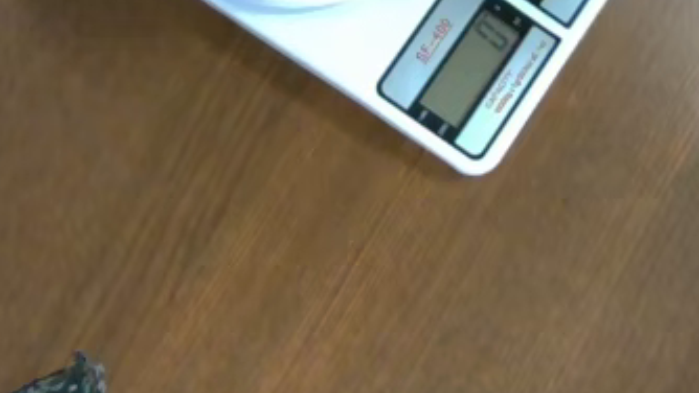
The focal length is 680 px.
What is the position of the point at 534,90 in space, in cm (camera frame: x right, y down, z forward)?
(8.2, -4.6, 29.0)

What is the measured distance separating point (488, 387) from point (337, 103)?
14.4cm

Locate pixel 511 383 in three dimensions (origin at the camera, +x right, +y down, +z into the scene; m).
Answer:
(0.071, 0.081, 0.291)

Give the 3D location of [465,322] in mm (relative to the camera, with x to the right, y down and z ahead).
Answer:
(52, 56, 297)

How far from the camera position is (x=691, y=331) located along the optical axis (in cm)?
28.5

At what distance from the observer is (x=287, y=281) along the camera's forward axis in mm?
309

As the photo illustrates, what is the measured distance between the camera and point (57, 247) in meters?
0.324

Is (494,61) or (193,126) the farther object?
(193,126)

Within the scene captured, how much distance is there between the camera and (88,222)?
0.324 metres

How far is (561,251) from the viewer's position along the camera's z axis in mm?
296

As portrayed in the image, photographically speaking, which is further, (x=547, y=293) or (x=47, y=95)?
(x=47, y=95)

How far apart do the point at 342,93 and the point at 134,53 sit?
4.05 inches

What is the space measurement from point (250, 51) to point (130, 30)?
5.8cm

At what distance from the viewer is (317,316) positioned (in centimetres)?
30.5

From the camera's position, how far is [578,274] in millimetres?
293

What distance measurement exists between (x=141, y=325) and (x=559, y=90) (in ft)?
0.708

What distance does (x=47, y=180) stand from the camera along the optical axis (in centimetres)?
32.9

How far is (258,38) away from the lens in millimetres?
325

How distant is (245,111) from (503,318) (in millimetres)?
150
